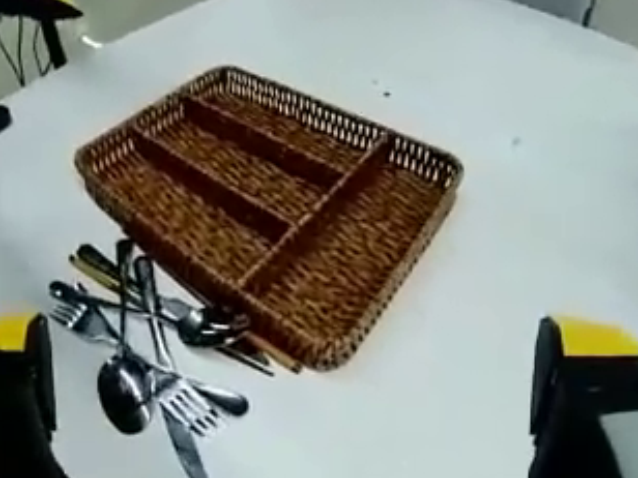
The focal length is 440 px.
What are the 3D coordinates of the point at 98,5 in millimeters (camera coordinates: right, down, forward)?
(-1803, -1811, 2827)

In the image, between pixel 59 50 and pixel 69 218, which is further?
pixel 59 50

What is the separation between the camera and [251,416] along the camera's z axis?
323 millimetres

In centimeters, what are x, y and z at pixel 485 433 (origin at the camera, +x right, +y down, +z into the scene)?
(13.3, 16.5, 31.3)

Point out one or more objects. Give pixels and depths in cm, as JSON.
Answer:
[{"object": "white desk", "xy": [554, 164], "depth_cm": 51.4}, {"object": "wicker tray", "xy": [268, 210], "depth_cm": 40.8}]

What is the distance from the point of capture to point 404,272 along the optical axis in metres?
0.379

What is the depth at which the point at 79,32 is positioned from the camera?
8.220ft

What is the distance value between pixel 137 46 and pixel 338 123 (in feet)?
1.499

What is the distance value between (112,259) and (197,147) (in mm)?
181

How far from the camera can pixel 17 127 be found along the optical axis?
53.5 cm

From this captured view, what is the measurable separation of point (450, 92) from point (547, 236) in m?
0.290

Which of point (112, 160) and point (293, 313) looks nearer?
point (293, 313)

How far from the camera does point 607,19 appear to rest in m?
2.033

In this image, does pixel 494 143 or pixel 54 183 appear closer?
pixel 54 183

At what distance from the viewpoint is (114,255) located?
41.3 cm

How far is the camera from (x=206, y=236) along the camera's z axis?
429 mm

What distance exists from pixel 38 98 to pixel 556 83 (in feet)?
2.905

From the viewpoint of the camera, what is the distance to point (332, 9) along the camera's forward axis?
2.671 ft
